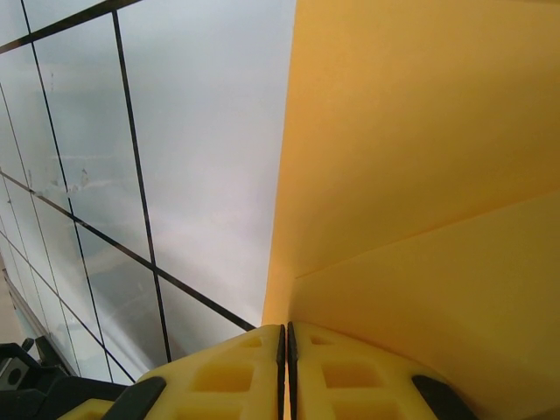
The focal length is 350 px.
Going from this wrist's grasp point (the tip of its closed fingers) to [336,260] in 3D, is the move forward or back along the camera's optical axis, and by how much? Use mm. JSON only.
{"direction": "back", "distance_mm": 18}

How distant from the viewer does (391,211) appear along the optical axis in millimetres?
64

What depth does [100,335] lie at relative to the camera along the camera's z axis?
0.809 ft

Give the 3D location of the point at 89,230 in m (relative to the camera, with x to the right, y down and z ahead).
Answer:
(-0.109, 0.010, 0.197)

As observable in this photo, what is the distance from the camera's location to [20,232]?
1.184 feet

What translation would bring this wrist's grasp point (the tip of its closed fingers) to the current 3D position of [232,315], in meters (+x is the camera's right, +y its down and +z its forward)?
(-0.018, 0.000, 0.022)

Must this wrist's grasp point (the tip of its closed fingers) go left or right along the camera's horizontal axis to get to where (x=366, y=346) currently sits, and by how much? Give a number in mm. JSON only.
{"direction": "right", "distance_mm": 17}

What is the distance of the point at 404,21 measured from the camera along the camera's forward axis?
0.183 ft

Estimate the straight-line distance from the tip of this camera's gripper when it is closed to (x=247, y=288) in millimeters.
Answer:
21

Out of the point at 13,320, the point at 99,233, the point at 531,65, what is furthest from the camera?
the point at 13,320

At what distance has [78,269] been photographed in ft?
0.781

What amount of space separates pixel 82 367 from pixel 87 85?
0.290 m

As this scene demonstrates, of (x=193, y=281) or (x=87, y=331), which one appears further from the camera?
(x=87, y=331)

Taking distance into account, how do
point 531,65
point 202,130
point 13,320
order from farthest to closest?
point 13,320 > point 202,130 > point 531,65

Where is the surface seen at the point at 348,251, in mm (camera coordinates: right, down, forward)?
(14, 8, 73)

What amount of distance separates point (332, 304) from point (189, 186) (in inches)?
2.42

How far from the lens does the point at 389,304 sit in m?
0.067

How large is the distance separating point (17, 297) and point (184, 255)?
0.571 metres

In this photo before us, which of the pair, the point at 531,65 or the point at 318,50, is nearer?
the point at 531,65

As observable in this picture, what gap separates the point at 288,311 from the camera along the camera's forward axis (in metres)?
0.091

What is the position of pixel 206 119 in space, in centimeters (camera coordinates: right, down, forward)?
(-2.0, -2.7, 9.7)

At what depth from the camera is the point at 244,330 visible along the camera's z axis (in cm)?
11.3

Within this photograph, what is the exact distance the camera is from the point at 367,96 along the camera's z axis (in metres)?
0.063

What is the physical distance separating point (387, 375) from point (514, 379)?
20mm

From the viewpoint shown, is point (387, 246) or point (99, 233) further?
point (99, 233)

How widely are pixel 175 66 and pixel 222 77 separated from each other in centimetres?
2.2
